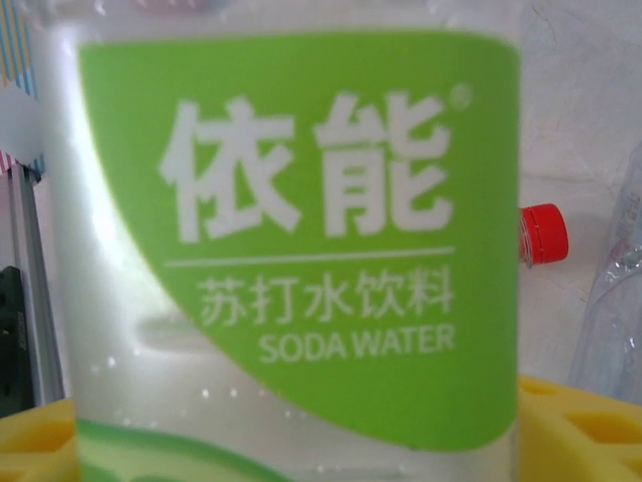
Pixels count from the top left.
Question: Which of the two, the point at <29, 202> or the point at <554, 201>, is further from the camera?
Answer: point at <29, 202>

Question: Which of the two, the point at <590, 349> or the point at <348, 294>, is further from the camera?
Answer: point at <590, 349>

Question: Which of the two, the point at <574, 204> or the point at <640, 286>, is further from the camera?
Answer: point at <574, 204>

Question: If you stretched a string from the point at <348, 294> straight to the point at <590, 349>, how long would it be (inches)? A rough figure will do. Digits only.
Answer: 8

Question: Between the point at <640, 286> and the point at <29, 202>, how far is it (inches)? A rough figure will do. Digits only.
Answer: 24

